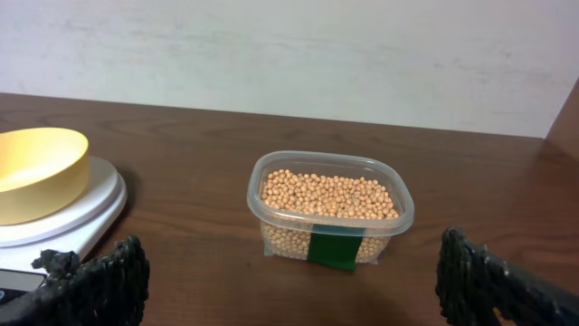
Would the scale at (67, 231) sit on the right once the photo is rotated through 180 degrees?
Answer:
yes
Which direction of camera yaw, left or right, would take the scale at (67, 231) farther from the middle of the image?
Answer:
right
